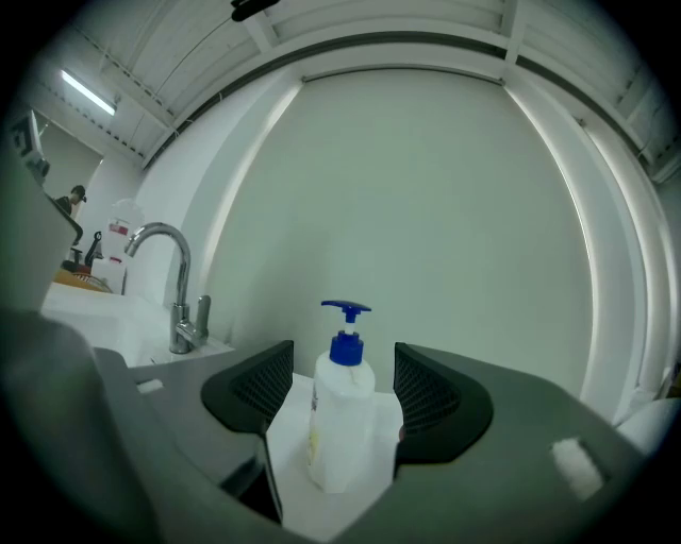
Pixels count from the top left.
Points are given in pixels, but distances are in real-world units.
As the crow flies, point [460, 224] to point [447, 358] is 436 mm.
distance from point [244, 238] to point [318, 272] is roughly 318 mm
Relative to point [447, 358], point [238, 157] is further back by 514 mm.
